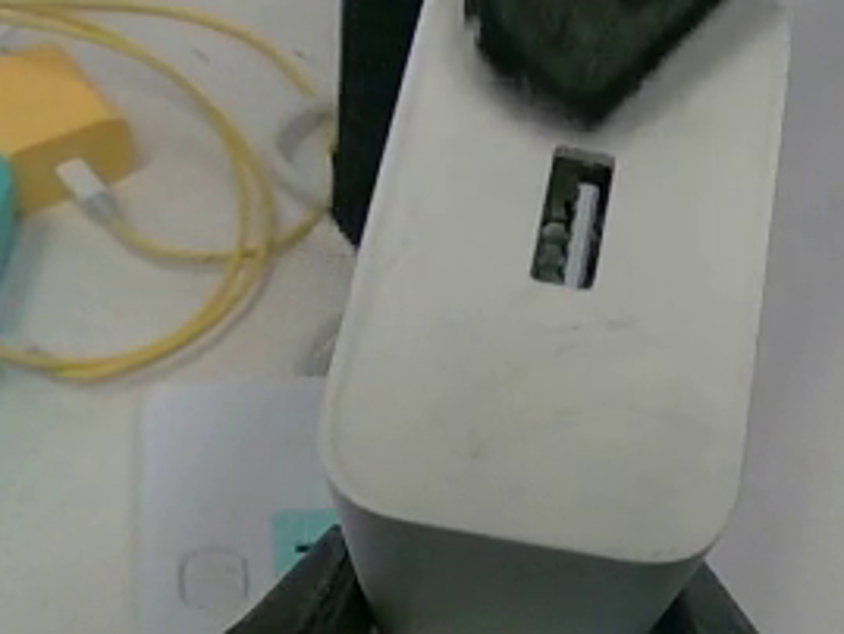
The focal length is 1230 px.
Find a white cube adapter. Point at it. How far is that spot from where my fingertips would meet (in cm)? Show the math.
Where the fingertips would meet: at (523, 562), depth ≈ 14.9 cm
White cube adapter: at (538, 390), depth ≈ 9.2 cm
Forward = object depth - fingertip depth = 9.2 - 14.9 = -5.7 cm
Right of the fingertips ≈ 0.3 cm
Down from the fingertips ≈ -2.0 cm
Straight-line distance = √(forward² + right² + down²) = √((-5.7)² + 0.3² + (-2.0)²) = 6.0 cm
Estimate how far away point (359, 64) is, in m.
0.18
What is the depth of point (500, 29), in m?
0.09
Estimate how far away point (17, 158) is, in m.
0.37
